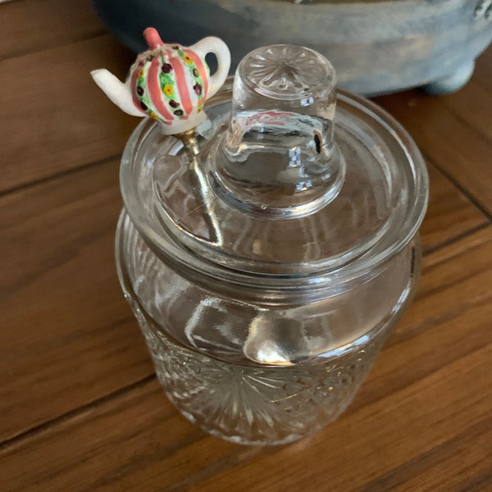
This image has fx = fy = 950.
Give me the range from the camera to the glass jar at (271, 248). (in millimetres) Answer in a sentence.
Along the camera's viewing axis, the glass jar at (271, 248) is 257 mm out.
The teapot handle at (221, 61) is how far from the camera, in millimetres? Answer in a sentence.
The range from the camera to the teapot handle at (221, 61) is 240 mm.
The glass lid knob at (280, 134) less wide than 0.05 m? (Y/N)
Y
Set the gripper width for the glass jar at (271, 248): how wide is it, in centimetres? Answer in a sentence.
The glass jar at (271, 248) measures 8.7 cm across.
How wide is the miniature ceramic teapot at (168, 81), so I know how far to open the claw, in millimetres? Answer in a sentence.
The width of the miniature ceramic teapot at (168, 81) is 30 mm.
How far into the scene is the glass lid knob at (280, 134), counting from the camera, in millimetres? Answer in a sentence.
The glass lid knob at (280, 134) lies at roughly 251 mm from the camera.
